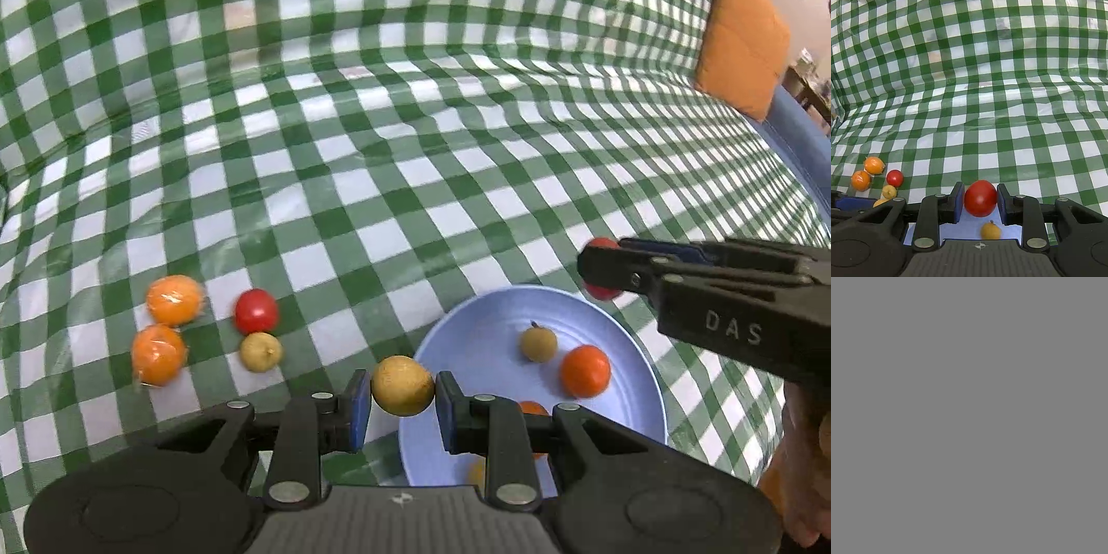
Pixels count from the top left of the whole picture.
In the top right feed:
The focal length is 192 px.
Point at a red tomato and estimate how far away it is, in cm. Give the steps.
Location: (980, 198)
Endpoints: (979, 217), (982, 179)
Apparent size = sqrt((982 - 979)^2 + (217 - 179)^2) = 38 px
Actual size ≈ 2.9 cm
Depth = focal length * actual size / apparent size = 192 * 2.9 / 38 = 14.7 cm
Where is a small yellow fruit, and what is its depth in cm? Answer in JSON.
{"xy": [991, 231], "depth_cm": 22.1}
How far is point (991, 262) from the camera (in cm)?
4.9
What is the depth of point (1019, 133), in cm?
34.6
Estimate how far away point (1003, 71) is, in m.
0.474
